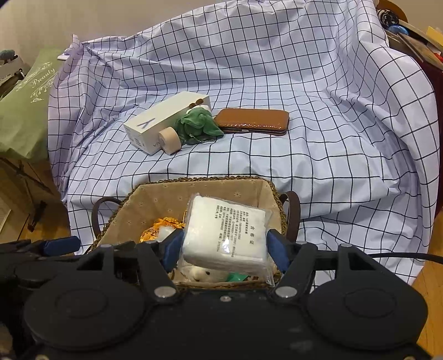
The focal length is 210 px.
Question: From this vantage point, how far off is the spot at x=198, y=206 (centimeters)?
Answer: 13.6 cm

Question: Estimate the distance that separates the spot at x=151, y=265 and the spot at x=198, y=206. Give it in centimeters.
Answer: 6.7 cm

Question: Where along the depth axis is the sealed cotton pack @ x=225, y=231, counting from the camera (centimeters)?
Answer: 12.6 cm

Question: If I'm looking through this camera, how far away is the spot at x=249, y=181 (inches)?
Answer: 12.2 in

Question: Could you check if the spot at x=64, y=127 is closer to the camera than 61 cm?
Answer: Yep

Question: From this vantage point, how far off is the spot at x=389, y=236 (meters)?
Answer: 0.282 m

